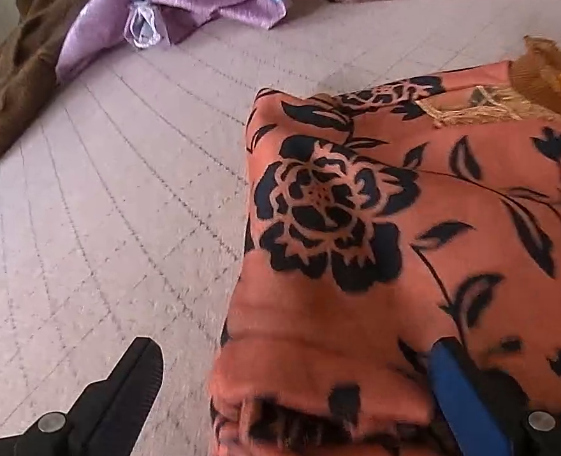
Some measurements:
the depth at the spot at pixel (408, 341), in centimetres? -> 12.6cm
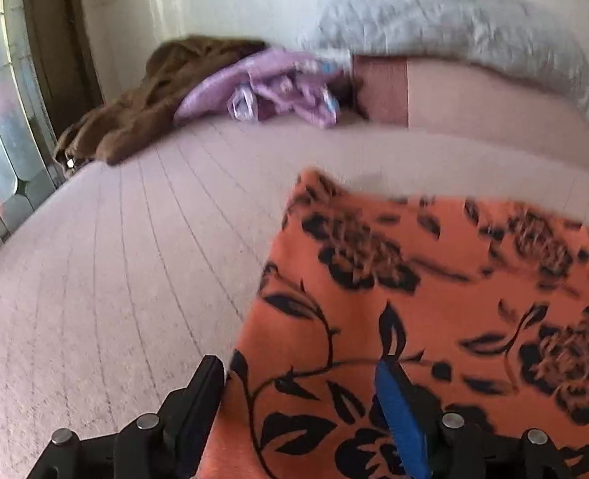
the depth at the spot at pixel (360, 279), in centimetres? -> 16.9cm
